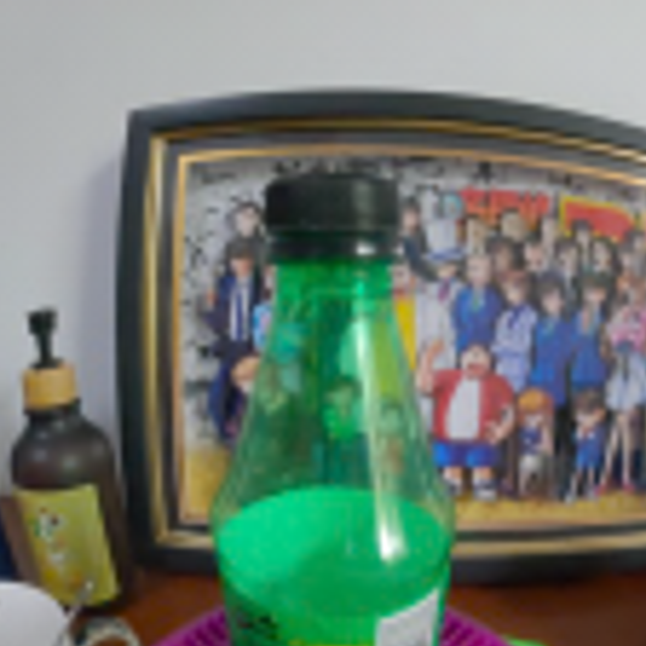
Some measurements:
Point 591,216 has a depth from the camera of 13.3 in.
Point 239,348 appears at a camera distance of 13.8 in.
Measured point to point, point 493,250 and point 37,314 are 12.0 in apart.
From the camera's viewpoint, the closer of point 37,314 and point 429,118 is point 37,314.
